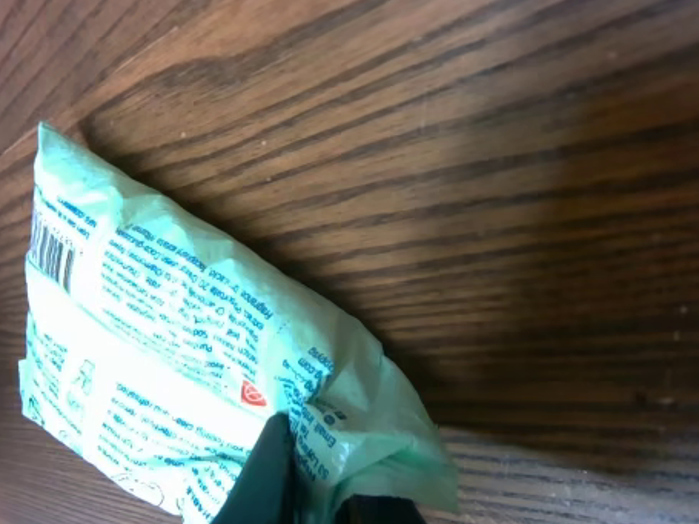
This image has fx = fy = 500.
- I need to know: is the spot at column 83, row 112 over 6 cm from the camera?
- yes
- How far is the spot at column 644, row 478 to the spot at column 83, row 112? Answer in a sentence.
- The Euclidean distance from the spot at column 644, row 478 to the spot at column 83, row 112 measures 15.2 cm.
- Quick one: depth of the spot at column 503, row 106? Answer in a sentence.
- Seen from the camera, the spot at column 503, row 106 lies at a depth of 7.9 cm.
